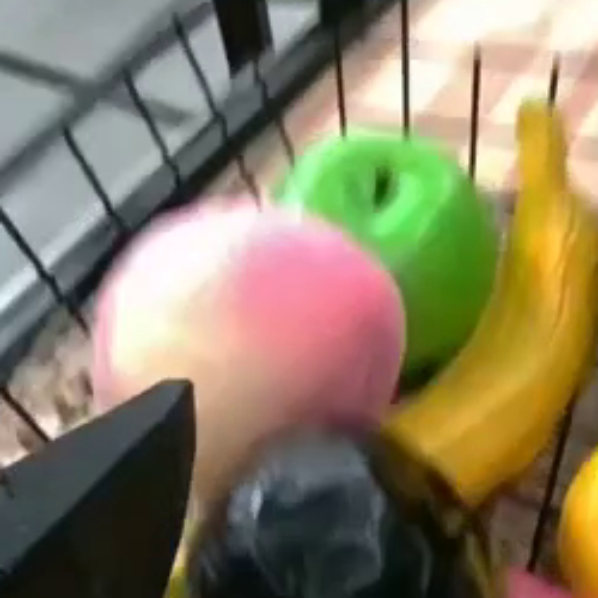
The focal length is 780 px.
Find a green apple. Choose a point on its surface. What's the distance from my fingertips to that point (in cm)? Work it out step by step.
Where the fingertips would meet: pixel (418, 421), depth ≈ 11.0 cm
Green apple: pixel (376, 182), depth ≈ 24.7 cm
Forward = object depth − fingertip depth = 24.7 − 11.0 = 13.7 cm
Right of the fingertips ≈ -0.1 cm
Down from the fingertips ≈ -5.2 cm
Total distance = √(forward² + right² + down²) = √(13.7² + (-0.1)² + (-5.2)²) = 14.7 cm
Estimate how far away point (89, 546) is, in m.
0.072
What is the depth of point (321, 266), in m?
0.179
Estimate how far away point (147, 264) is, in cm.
18.3
